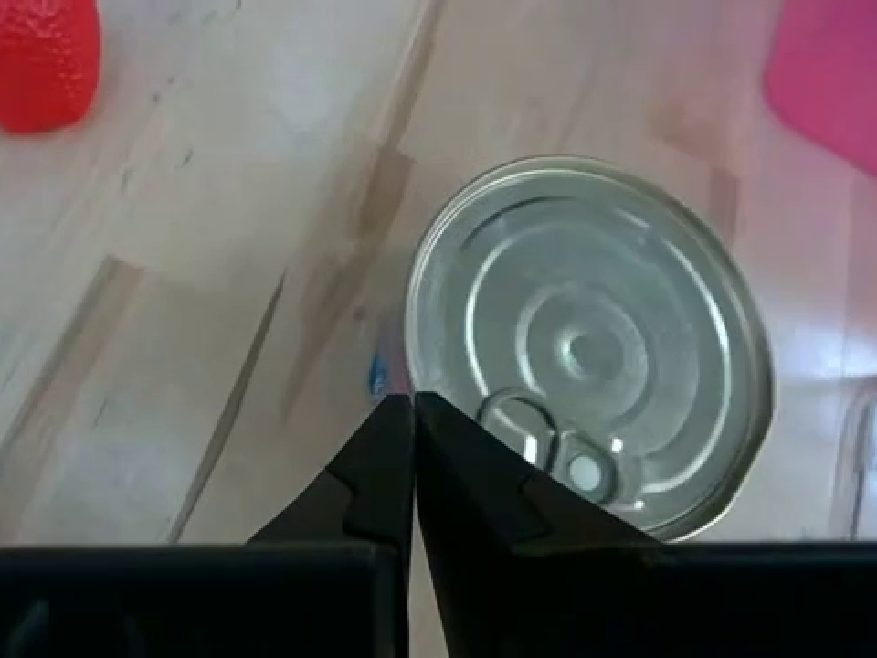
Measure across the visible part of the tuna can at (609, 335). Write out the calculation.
Physical span ≈ 8.4 cm
Edge pixels: (433, 224), (764, 433)
Apparent span = √((764 − 433)² + (433 − 224)²) = 391 px
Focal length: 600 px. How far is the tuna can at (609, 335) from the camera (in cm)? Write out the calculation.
Depth = focal length × physical span ÷ apparent span = 600 × 8.4 ÷ 391 = 12.9 cm
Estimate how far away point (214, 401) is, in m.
0.147
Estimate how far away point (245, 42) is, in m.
0.180
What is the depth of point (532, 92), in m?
0.198
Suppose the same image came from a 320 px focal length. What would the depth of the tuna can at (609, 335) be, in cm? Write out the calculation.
Depth = focal length × physical span ÷ apparent span = 320 × 8.4 ÷ 391 = 6.9 cm
